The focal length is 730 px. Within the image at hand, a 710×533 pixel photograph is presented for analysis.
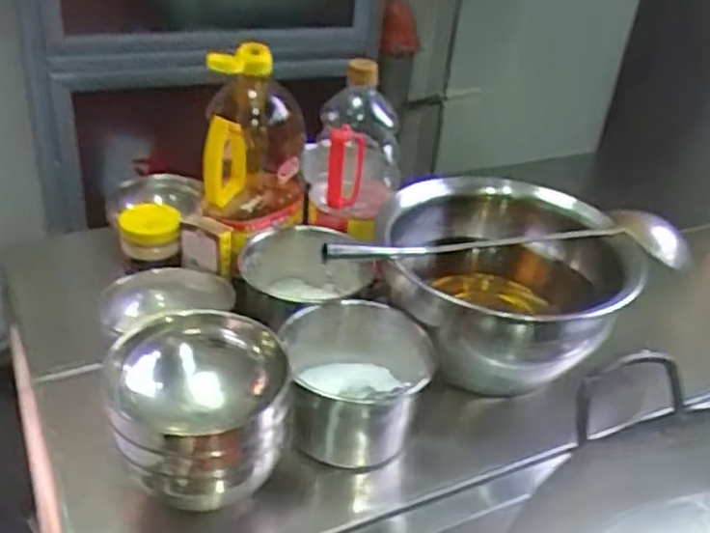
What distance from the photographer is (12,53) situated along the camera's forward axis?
1.196m

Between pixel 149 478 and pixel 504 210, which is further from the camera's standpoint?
pixel 504 210

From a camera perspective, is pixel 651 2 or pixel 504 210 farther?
pixel 651 2

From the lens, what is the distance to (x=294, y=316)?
72.2cm

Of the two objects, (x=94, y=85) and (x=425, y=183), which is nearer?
(x=425, y=183)

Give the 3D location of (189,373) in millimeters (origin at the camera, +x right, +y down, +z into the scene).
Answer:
(-149, 96, 659)

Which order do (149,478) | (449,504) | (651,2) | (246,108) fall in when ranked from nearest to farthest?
1. (149,478)
2. (449,504)
3. (246,108)
4. (651,2)

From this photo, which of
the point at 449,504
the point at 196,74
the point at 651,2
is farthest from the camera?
the point at 651,2

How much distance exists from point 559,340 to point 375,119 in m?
0.301

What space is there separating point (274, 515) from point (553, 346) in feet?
1.043

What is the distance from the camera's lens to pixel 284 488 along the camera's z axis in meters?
0.704

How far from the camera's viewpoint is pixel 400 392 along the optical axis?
65.0 cm

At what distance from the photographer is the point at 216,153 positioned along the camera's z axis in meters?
0.809

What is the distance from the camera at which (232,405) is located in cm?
62.8

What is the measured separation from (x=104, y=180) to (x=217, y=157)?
687 mm

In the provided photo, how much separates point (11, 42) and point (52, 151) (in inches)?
7.29

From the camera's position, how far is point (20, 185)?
128.1 cm

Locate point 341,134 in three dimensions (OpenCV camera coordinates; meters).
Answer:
(-0.014, -0.144, 0.800)

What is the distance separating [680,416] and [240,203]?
50.6 cm

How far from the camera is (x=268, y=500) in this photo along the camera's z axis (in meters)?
0.702

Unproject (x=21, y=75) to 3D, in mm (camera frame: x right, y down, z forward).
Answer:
(-553, -316, 1216)

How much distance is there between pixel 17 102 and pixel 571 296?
0.961 meters

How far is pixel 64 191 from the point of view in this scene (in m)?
1.293
